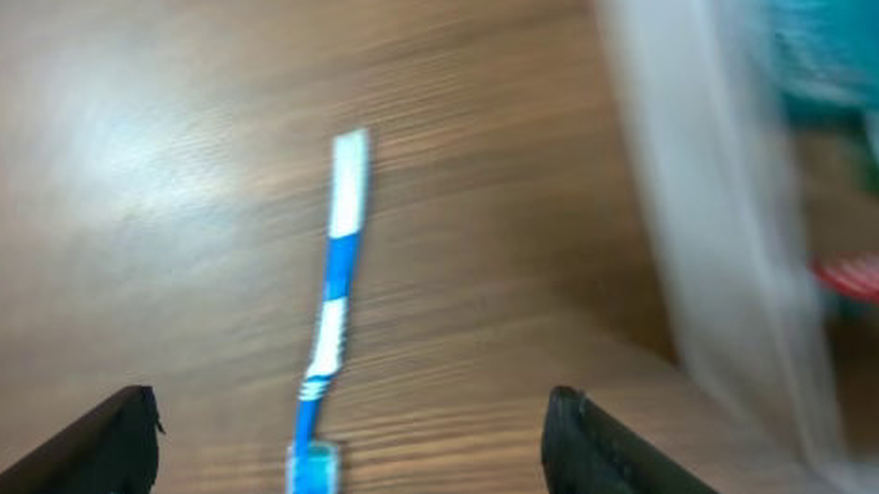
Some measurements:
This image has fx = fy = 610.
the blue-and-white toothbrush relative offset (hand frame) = 2.0 cm left, 17.6 cm down, 14.4 cm forward
